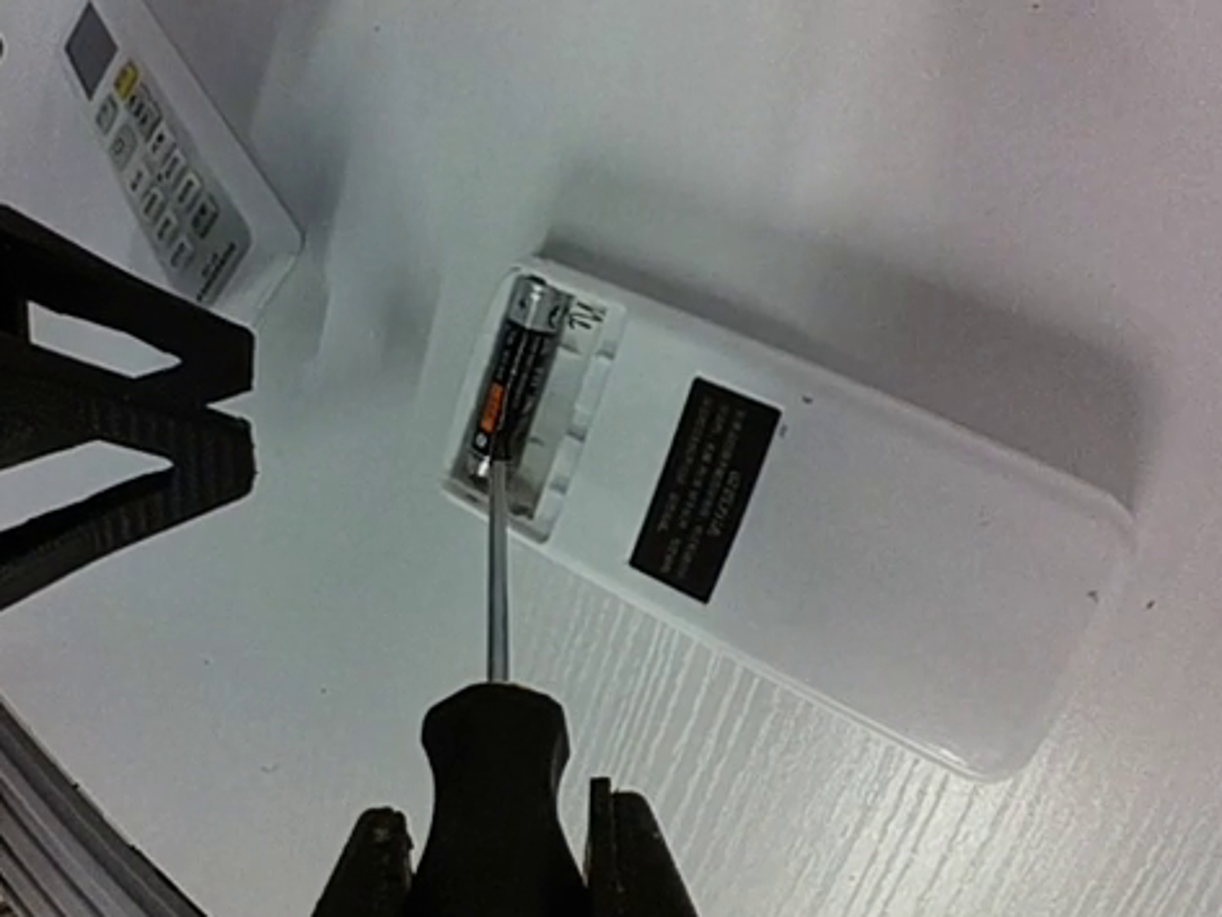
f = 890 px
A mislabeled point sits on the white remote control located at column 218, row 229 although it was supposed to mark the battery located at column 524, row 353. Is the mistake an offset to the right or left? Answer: left
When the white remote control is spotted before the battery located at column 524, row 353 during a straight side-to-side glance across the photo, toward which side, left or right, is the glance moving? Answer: right
